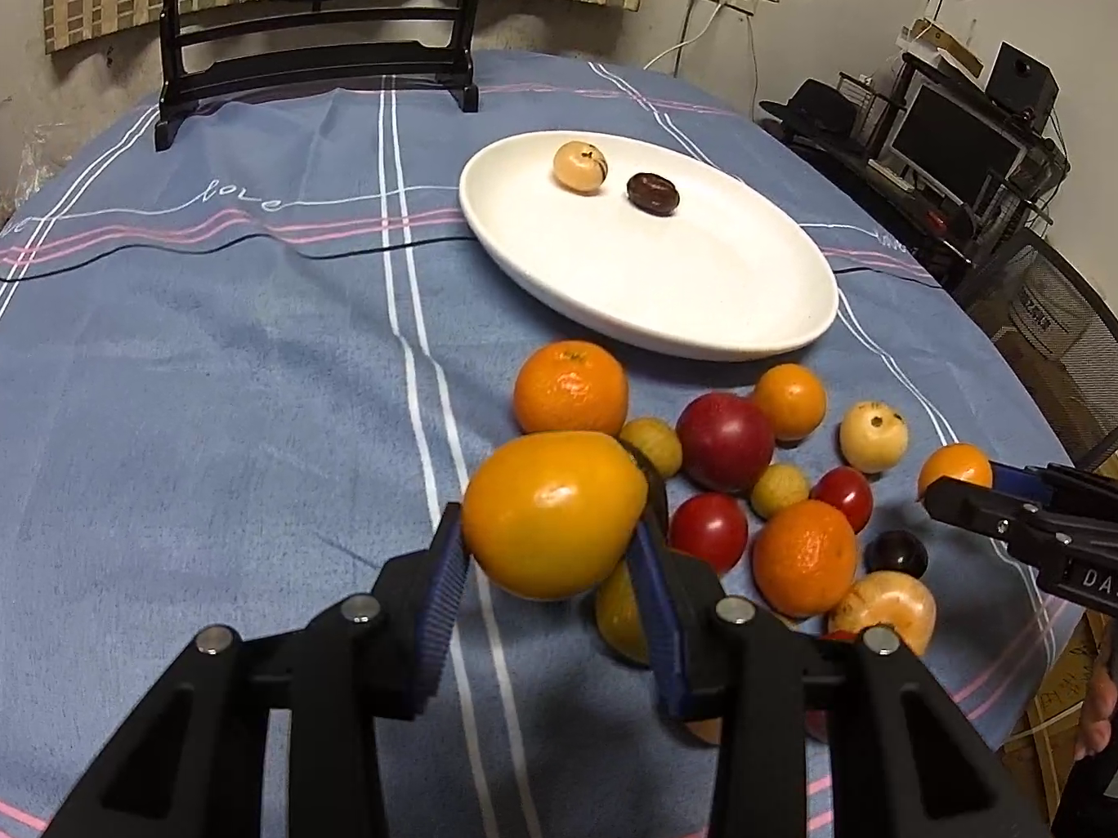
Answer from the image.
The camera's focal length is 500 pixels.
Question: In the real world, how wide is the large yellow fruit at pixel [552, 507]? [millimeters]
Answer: 38 mm

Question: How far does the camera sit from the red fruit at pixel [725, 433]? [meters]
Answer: 0.186 m

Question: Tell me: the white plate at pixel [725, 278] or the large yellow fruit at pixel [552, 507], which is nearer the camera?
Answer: the large yellow fruit

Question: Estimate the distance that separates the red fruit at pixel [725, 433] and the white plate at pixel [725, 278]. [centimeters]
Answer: 16.5 cm

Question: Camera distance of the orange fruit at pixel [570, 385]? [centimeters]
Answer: 18.6 cm

